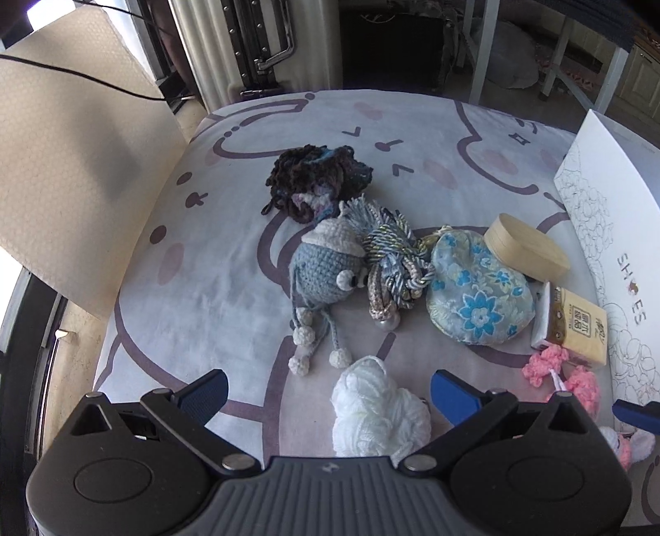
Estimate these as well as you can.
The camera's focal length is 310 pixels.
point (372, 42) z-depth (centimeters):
54.9
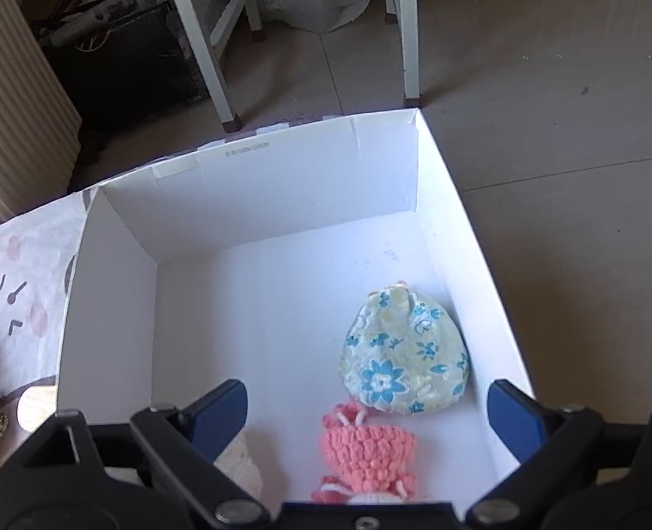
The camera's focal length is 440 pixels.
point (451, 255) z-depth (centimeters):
29.2
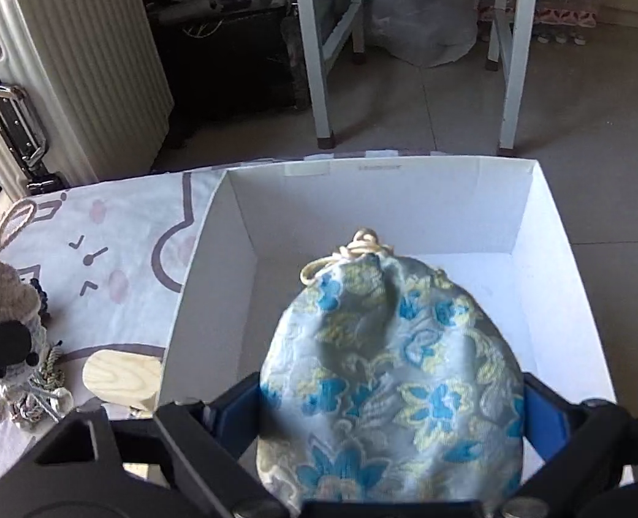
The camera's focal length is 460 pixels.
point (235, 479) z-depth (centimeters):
6.5
